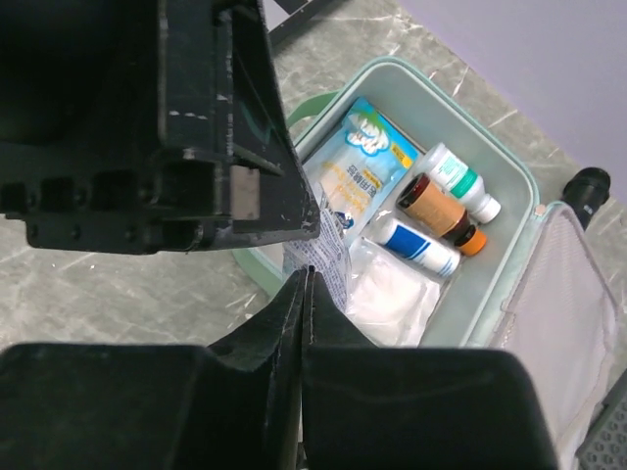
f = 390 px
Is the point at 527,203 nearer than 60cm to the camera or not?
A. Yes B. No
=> A
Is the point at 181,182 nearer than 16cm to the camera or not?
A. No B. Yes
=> B
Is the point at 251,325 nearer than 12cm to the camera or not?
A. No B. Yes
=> B
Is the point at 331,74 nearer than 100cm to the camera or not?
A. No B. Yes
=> B
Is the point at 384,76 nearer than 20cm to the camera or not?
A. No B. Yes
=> A
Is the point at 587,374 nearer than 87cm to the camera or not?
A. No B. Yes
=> B
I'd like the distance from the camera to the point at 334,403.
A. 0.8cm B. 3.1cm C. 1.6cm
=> B
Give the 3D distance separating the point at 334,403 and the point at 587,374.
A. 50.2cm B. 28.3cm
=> A
